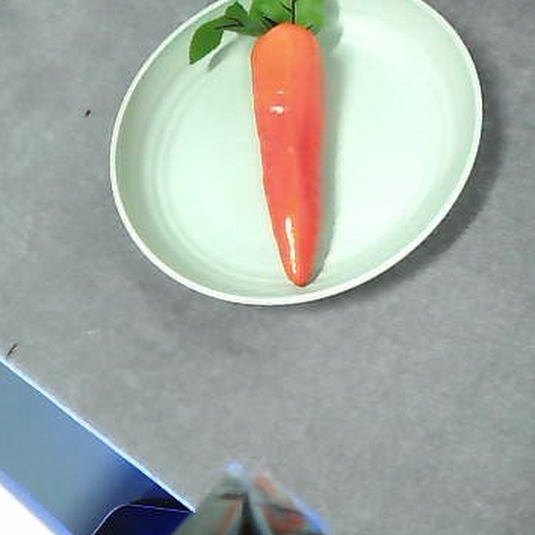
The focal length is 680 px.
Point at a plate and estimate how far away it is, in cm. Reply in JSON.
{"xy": [402, 139], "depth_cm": 36.9}
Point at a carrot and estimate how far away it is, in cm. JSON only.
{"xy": [287, 64], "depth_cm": 36.2}
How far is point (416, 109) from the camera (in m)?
0.371
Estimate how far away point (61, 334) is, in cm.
38.8
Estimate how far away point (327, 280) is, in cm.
34.8
